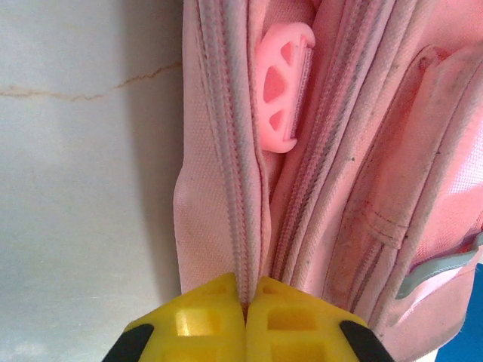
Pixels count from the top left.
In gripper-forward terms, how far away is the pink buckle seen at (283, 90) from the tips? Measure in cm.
1.7

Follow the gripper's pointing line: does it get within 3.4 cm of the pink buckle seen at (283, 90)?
No

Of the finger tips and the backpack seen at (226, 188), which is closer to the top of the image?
The backpack seen at (226, 188)

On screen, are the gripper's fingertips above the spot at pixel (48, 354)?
Yes

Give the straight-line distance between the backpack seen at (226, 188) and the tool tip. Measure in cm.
3.7

